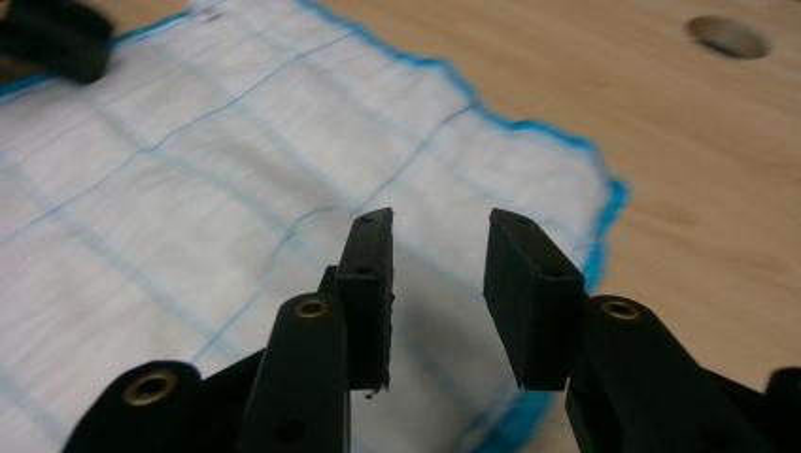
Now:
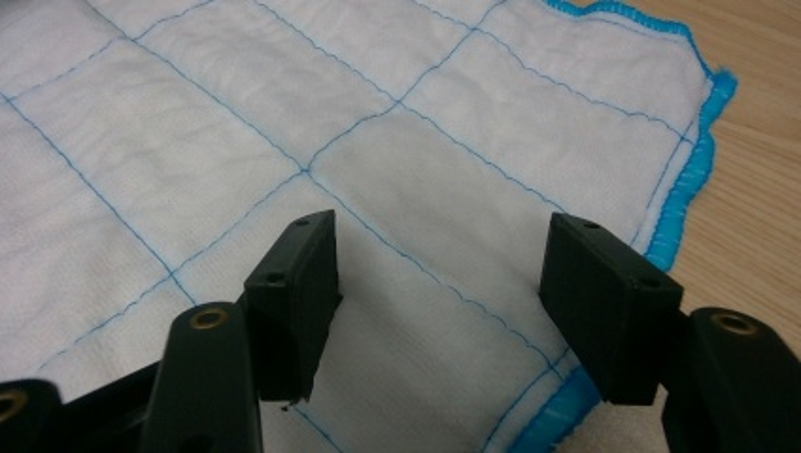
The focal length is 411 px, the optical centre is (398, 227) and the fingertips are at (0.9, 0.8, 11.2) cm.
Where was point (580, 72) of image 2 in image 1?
[506, 185]
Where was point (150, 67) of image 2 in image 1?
[165, 173]
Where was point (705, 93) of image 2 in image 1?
[600, 201]
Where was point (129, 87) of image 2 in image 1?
[150, 192]
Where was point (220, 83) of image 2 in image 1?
[220, 181]
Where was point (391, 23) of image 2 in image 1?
[359, 139]
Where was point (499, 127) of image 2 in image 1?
[441, 232]
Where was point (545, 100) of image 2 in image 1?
[477, 211]
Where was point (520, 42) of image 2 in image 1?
[461, 157]
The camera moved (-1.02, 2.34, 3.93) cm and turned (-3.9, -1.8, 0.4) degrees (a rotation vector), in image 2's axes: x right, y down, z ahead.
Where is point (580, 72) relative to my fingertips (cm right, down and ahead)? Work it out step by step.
Same point in image 1: (506, 185)
Lens distortion: small
Without the rotation = (506, 185) rotated by (3.9, 1.8, -0.4) degrees = (521, 155)
Parallax in y = 155 - 72 = 83 px
Pixels from centre = 155 - 227 = -72 px
Depth = (focal length · move down - pixels from centre · move ahead) / parallax = (411 · 2.34 - (-72) · 3.93) / 83 = (961.74 - (-282.96)) / 83 = 1244.7 / 83 = 15.0 cm
Right of the camera = (x - centre x) · depth / focal length = (580 - 398) · 15.0 / 411 = 6.6 cm
Down from the camera = (y - centre y) · depth / focal length = (72 - 227) · 15.0 / 411 = -5.7 cm
From the fingertips = (right, down, depth) - fingertips = (6.6, -5.7, 15.0) - (0.9, 0.8, 11.2) = (5.7, -6.5, 3.8) cm
Would closing now pinch that exact spot? no
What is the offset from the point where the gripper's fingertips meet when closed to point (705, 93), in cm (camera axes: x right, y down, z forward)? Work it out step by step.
Same point in image 1: (600, 201)
Lens distortion: small
Without the rotation = (600, 201) rotated by (3.9, 1.8, -0.4) degrees = (617, 171)
Parallax in x = 617 - 705 = -88 px
Pixels from centre = 617 - 398 = 219 px
Depth = (focal length · move right - pixels from centre · move ahead) / parallax = (411 · (-1.02) - 219 · 3.93) / (-88) = (-419.22 - 860.67) / (-88) = -1279.89 / (-88) = 14.5 cm
Right of the camera = (x - centre x) · depth / focal length = (705 - 398) · 14.5 / 411 = 10.8 cm
Down from the camera = (y - centre y) · depth / focal length = (93 - 227) · 14.5 / 411 = -4.7 cm
From the fingertips = (right, down, depth) - fingertips = (10.8, -4.7, 14.5) - (0.9, 0.8, 11.2) = (9.9, -5.5, 3.3) cm
Would closing now pinch that exact spot? no
